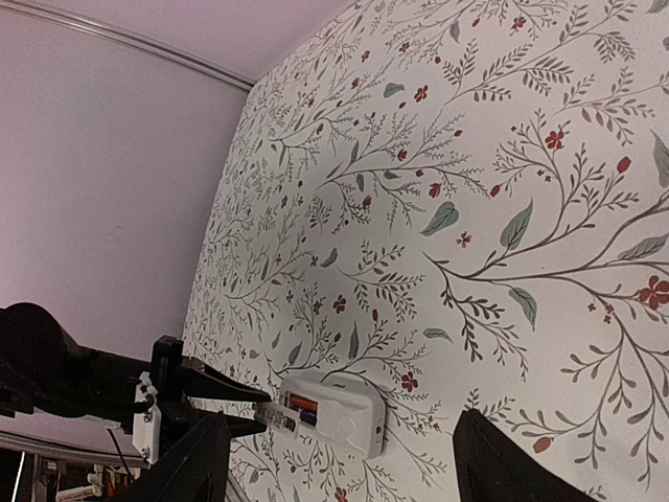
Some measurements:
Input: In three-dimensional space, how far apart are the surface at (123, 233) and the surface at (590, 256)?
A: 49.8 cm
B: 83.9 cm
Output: B
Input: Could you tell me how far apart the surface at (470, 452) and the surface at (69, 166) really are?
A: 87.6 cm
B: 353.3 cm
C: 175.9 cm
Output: A
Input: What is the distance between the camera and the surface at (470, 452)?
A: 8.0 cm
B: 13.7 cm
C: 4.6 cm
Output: A
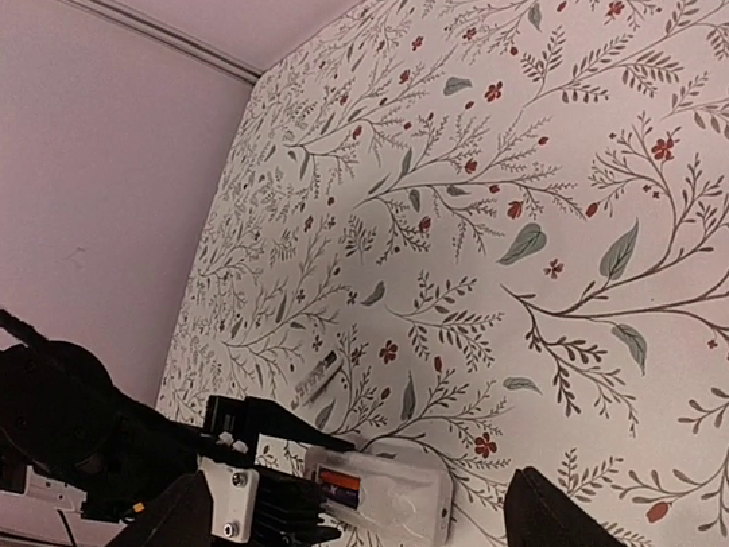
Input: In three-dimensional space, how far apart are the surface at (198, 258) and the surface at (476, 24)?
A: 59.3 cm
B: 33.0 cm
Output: A
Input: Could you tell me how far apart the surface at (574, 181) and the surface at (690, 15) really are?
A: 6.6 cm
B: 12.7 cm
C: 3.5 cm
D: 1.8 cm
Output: B
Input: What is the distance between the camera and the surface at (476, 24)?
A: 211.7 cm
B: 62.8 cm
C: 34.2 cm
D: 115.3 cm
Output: C
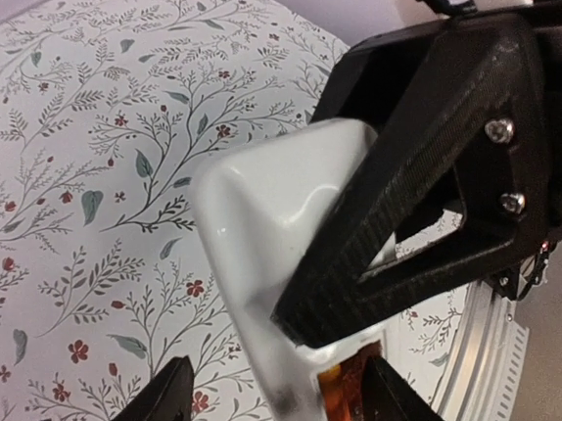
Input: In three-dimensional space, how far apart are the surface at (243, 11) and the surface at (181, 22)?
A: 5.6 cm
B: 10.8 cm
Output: B
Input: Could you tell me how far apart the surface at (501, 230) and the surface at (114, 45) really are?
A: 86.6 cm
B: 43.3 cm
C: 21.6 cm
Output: B
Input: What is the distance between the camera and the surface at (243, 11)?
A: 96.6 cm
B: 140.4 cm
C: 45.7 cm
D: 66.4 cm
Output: C
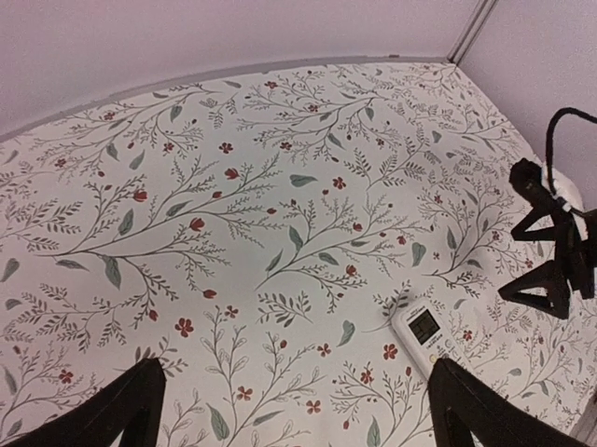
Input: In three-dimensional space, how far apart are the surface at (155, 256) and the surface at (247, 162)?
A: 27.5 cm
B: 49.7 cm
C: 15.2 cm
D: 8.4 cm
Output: C
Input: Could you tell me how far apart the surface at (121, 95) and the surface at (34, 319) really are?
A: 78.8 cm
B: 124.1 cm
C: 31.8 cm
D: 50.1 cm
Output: C
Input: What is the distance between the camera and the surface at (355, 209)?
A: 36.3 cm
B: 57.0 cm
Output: A
